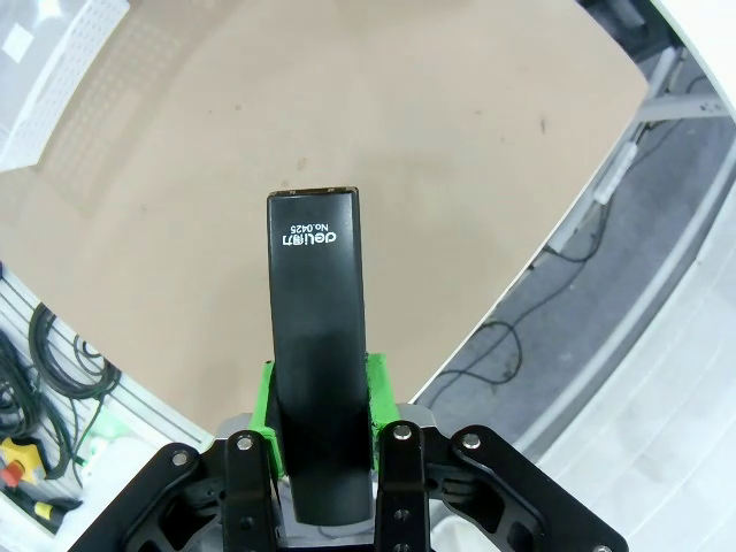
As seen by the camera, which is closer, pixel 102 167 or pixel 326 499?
pixel 326 499

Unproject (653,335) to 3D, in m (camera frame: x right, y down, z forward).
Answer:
(1.064, 0.185, 1.301)

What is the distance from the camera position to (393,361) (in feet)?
1.318

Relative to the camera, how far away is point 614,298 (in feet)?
4.530

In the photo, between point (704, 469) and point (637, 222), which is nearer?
point (704, 469)

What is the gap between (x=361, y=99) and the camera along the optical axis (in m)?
0.339

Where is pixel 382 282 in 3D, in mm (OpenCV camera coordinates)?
(13, -3, 381)

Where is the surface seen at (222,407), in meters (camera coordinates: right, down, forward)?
(-0.152, 0.127, 0.406)

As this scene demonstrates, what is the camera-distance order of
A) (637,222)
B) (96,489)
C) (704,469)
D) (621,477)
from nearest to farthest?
(96,489)
(704,469)
(621,477)
(637,222)

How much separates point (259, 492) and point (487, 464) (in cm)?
5.6

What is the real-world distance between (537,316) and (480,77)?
1187mm

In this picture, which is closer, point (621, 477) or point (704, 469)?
point (704, 469)

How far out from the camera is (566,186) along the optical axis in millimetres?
366

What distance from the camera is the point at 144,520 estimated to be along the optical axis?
0.261ft

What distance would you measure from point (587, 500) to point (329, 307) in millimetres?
1459

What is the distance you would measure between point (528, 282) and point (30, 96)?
54.52 inches

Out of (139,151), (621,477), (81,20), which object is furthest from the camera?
(621,477)

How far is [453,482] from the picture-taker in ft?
0.337

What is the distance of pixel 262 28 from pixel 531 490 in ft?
1.265

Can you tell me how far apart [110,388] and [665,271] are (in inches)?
69.28

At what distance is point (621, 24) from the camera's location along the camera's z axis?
3.396 ft

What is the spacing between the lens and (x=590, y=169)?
36.3 cm

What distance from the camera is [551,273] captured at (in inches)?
52.75
